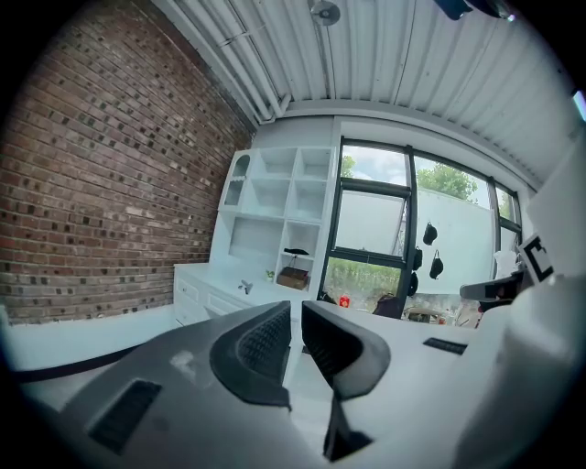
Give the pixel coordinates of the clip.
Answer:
(245, 287)

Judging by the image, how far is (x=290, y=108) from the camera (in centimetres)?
140.8

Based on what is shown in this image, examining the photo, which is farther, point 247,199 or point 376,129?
point 376,129

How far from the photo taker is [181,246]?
3.230ft

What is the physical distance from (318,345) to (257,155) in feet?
4.632

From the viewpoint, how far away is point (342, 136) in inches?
62.16

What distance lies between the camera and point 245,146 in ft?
4.952

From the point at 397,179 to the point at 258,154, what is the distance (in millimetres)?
1634

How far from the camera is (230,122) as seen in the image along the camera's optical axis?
46.03 inches

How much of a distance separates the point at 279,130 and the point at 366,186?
1.298 m

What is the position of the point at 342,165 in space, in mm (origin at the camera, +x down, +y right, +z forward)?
(-877, 592, 1609)

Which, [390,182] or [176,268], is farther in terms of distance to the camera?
[390,182]

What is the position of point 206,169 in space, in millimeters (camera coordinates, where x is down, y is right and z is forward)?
(-607, -834, 1086)

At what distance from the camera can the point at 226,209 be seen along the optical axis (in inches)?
45.67

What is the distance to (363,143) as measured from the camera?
1561mm

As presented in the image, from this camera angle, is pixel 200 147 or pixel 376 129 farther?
pixel 376 129

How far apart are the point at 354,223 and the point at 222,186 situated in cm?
154.0

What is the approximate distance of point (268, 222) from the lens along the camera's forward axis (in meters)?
1.410
